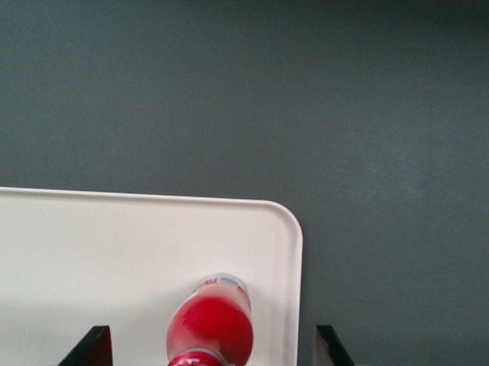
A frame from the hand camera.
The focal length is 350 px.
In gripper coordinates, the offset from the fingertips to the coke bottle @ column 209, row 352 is 0.0 inches right, 0.3 inches down and 0.1 inches back.
